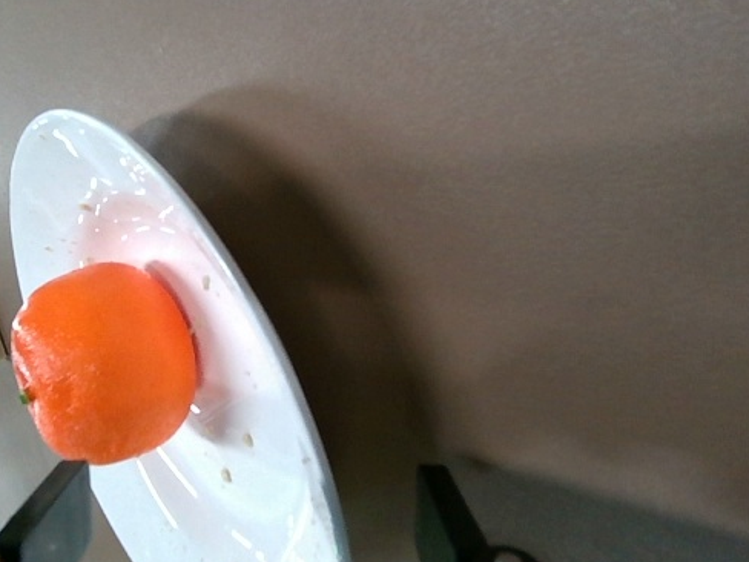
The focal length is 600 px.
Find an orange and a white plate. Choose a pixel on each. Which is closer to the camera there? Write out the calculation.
Orange: pixel (103, 358), depth: about 19.5 cm
White plate: pixel (226, 516), depth: about 24.1 cm
Compare the depths: 19.5 < 24.1
Answer: orange
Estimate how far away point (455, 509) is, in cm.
12.5
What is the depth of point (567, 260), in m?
0.108
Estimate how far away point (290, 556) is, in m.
0.200
